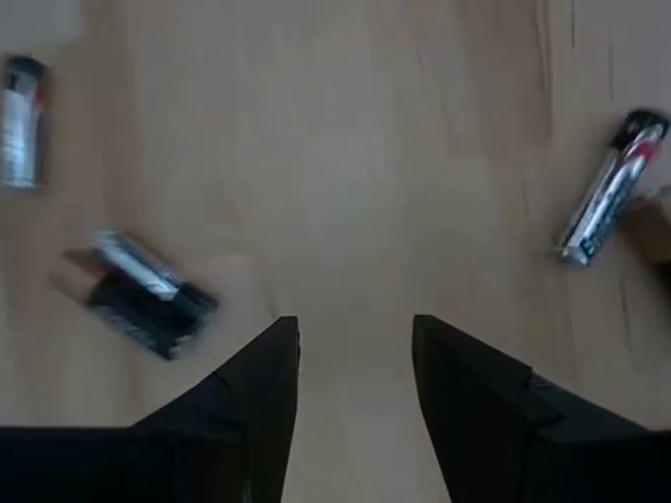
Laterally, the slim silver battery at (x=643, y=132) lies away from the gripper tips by 3 in right.
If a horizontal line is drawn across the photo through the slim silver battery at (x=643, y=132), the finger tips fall below it.
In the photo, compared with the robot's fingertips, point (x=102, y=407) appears lower.
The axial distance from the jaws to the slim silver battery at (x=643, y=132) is 1 in.
